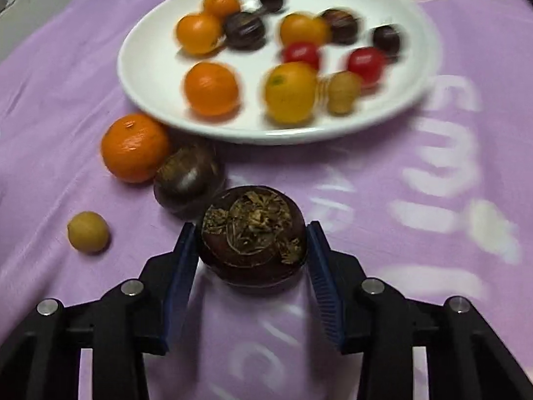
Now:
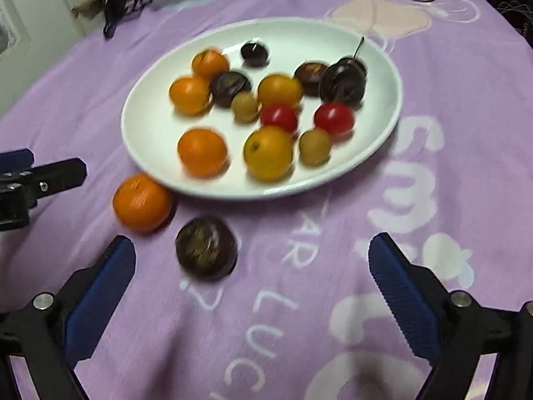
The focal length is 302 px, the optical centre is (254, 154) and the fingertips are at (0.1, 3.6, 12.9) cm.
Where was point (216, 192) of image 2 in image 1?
[227, 132]
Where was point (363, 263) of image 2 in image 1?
[402, 227]
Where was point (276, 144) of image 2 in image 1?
[302, 80]
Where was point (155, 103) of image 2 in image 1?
[158, 43]
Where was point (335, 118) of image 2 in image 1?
[365, 63]
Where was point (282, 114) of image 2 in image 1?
[307, 52]
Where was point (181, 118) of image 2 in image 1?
[187, 58]
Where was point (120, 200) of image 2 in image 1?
[110, 141]
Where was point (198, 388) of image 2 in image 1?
[203, 383]
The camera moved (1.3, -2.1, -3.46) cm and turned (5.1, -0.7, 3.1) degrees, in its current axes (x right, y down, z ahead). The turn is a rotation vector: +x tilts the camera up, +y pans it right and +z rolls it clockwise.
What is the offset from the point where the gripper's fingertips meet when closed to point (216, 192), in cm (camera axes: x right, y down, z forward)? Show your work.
Match in image 1: (227, 132)
Lens distortion: small
Corrected for the turn = (227, 132) rotated by (-5.1, 0.7, -3.1) degrees = (230, 160)
Shift in y = 160 − 192 = -32 px
Pixels from centre = 160 − 154 = 6 px
Depth = (focal length × move down − pixels from centre × move ahead) ÷ shift = (302 × (-2.1) − 6 × (-3.46)) ÷ (-32) = (-634.2 − (-20.76)) ÷ (-32) = -613.44 ÷ (-32) = 19.2 cm
Right of the camera = (x − centre x) × depth ÷ focal length = (216 − 254) × 19.2 ÷ 302 = -2.4 cm
Down from the camera = (y − centre y) × depth ÷ focal length = (192 − 154) × 19.2 ÷ 302 = 2.4 cm
From the fingertips = (right, down, depth) − fingertips = (-2.4, 2.4, 19.2) − (0.1, 3.6, 12.9) = (-2.5, -1.2, 6.3) cm
Between the fingers? no
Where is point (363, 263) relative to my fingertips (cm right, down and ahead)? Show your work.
Match in image 1: (402, 227)
Lens distortion: too large to triangulate
Depth ≈ 16.9 cm
Right of the camera ≈ 6.7 cm
Down from the camera ≈ 6.8 cm
From the fingertips = (right, down, depth) − fingertips = (6.7, 6.8, 16.9) − (0.1, 3.6, 12.9) = (6.6, 3.2, 4.0) cm
Between the fingers? no
